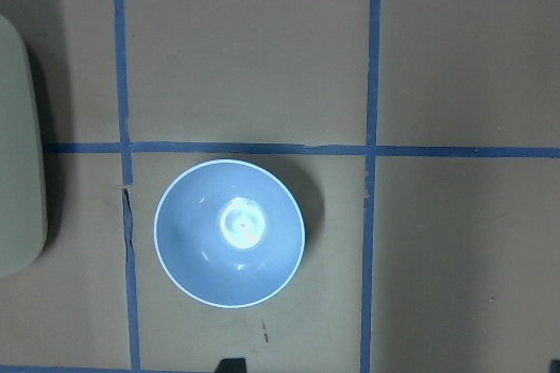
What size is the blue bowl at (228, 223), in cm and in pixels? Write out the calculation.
Real size ≈ 13.5 cm
Opposite edges: (154, 233), (304, 233)
Apparent size = 304 − 154 = 150 px
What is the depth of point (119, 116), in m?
0.485
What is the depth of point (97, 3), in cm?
46.9
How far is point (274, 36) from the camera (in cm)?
46.7
